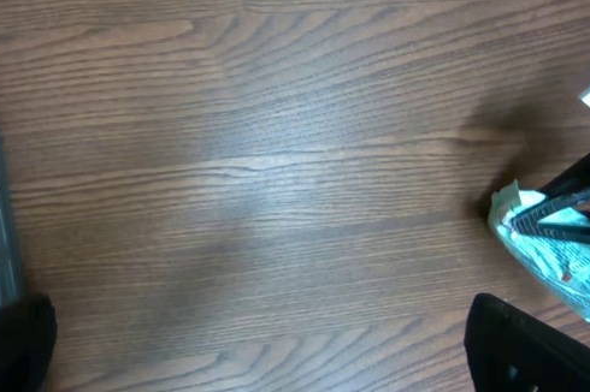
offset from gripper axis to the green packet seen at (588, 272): 25cm to the right, then 12cm down.
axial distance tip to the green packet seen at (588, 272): 16cm.
